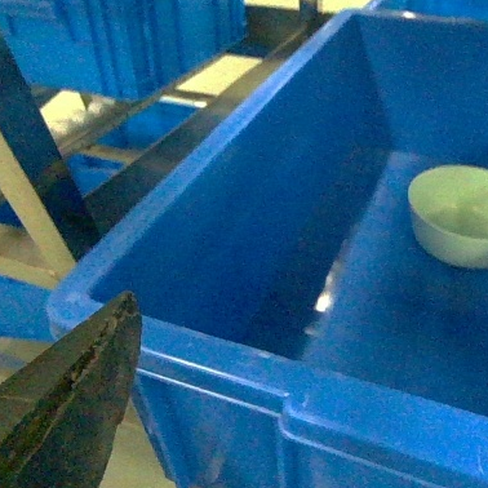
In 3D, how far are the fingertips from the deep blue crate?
Approximately 9.0 cm
